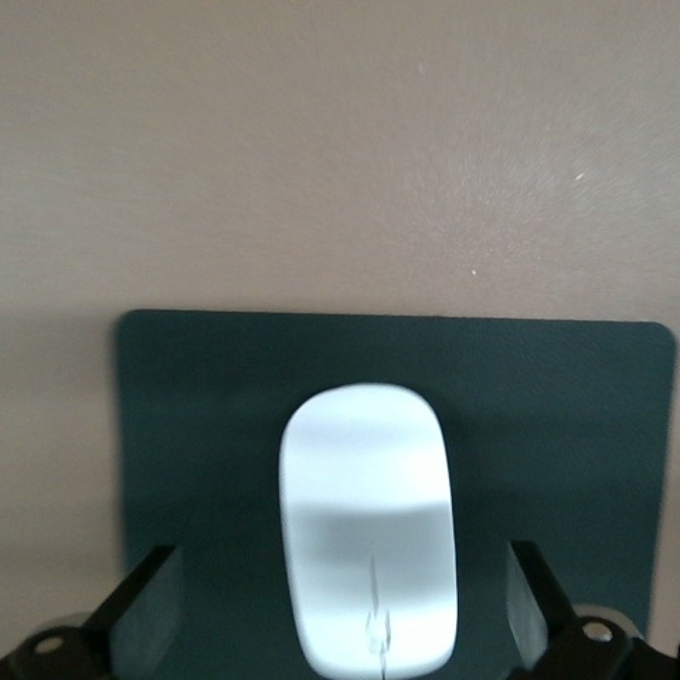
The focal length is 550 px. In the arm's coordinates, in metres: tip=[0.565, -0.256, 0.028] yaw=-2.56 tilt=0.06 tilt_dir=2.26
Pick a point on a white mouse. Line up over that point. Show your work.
White mouse: pixel (367, 520)
Where the gripper would land: (352, 516)
Error right in the image ≈ 0.005 m
Error up in the image ≈ -0.001 m
Image right, in the arm's axes = (cos(yaw), sin(yaw)) = (cos(-2.56), sin(-2.56)) = (-0.836, -0.549)
Image up, in the arm's axes = (-sin(yaw), cos(yaw)) = (0.549, -0.836)
Move = error right × image right + error up × image up = 0.005 × (-0.836, -0.549) + (-0.001) × (0.549, -0.836) = (-0.005, -0.002) m
New position = tip + move = (0.565, -0.256) + (-0.005, -0.002) = (0.560, -0.258) m
Length of the move = √((-0.005)² + (-0.002)²) = 0.005 m
Lined up to begin with (within 0.02 m)? 0.005 < 0.02, so yes
